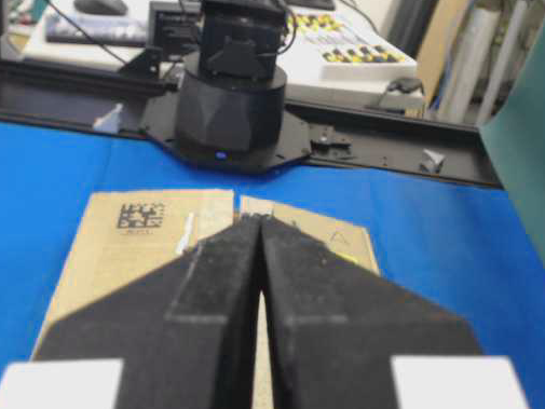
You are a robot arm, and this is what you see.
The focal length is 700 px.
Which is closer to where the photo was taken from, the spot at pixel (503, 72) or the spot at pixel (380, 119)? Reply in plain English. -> I'd say the spot at pixel (380, 119).
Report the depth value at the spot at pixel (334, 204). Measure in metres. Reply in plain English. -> Approximately 0.78 m.
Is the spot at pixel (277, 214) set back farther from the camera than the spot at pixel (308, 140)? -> no
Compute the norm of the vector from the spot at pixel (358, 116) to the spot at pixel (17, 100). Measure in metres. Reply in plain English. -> Close to 0.46 m.
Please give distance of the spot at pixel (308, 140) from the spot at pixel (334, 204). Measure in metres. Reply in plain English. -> Roughly 0.14 m in a straight line.
